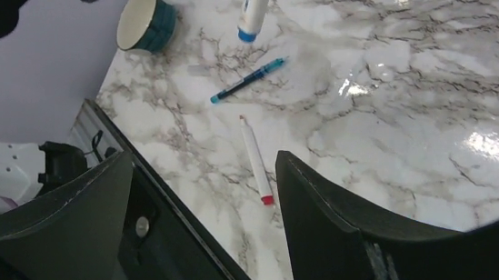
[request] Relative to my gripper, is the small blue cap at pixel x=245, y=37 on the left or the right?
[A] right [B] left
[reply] [A]
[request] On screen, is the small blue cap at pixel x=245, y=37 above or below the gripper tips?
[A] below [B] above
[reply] [B]
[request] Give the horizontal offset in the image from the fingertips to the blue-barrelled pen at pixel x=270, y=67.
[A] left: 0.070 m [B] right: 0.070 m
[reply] [B]
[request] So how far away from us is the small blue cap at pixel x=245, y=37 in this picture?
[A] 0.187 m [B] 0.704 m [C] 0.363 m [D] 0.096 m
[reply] [A]
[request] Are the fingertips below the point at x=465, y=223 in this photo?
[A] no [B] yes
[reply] [A]
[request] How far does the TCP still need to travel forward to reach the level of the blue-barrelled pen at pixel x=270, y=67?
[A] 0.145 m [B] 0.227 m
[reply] [B]
